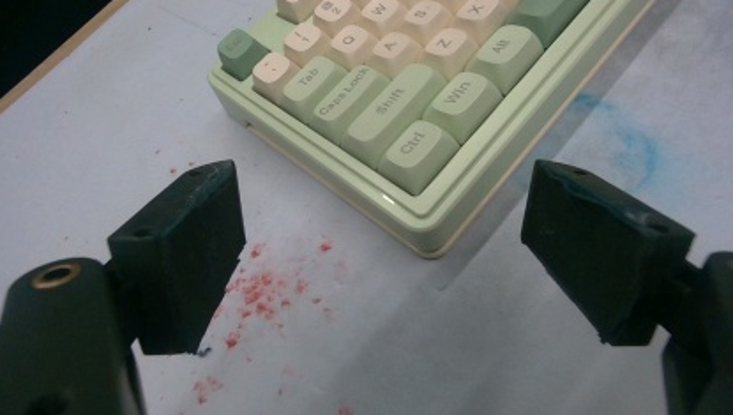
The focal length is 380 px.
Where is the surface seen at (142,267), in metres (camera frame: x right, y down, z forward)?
(-0.040, 0.011, 0.068)

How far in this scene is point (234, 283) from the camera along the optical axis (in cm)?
15.7

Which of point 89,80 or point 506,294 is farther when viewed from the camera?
point 89,80

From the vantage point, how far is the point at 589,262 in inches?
3.13

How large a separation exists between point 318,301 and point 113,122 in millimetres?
206

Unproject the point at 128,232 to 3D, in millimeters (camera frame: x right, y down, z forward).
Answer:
(-43, 4, 68)

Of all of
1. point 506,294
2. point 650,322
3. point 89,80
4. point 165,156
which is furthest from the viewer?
point 89,80

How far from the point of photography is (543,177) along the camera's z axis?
91 millimetres

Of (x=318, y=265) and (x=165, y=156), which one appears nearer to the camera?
(x=318, y=265)

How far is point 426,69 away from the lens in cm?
13.4

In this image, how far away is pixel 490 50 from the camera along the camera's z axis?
0.13 m

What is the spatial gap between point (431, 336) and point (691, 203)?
0.09 m

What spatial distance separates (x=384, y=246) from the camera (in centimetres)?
14.2

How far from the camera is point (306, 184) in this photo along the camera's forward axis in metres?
0.17

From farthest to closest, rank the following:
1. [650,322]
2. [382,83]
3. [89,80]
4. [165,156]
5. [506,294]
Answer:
[89,80] → [165,156] → [382,83] → [506,294] → [650,322]

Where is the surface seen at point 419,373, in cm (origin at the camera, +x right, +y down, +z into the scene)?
(1.6, 5.1, 11.7)

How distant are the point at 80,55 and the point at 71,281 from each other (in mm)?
350

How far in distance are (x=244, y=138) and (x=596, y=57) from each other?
159 mm

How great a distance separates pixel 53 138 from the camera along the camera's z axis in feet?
0.88

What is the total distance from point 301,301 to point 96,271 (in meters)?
0.08

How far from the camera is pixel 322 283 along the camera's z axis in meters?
0.14

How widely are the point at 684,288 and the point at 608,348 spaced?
46 mm

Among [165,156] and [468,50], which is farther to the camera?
[165,156]
